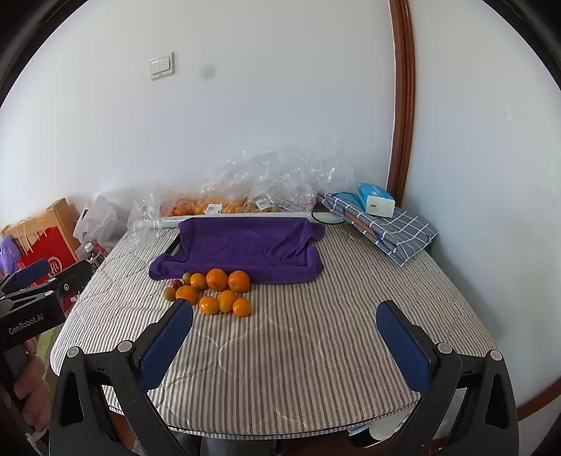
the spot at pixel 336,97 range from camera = 57.5 cm
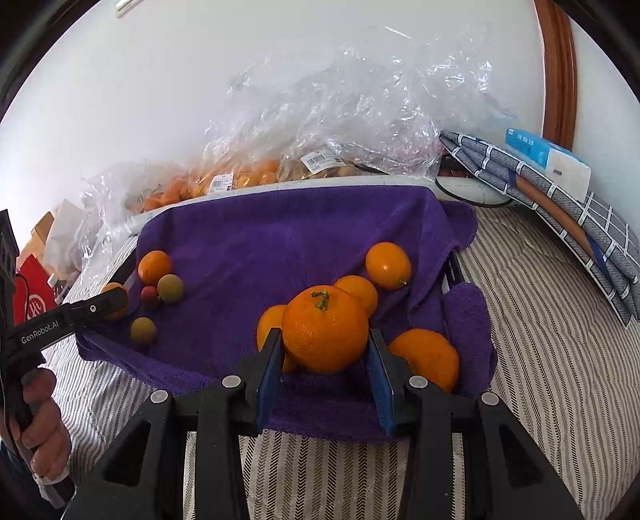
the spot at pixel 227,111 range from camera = 33.0 cm
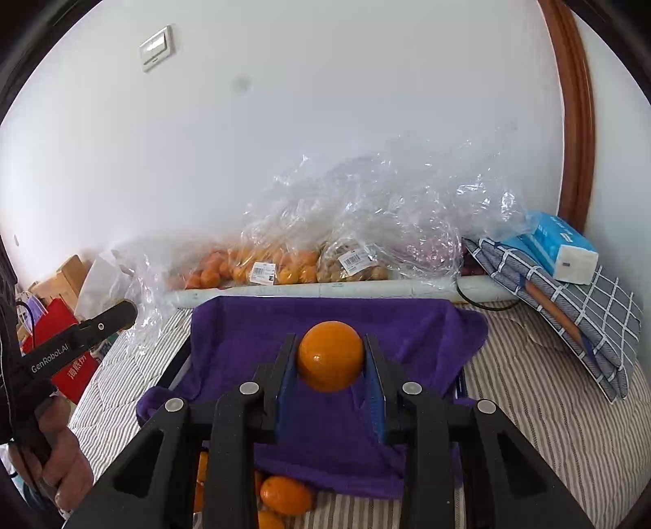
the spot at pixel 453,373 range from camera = 19.9 cm
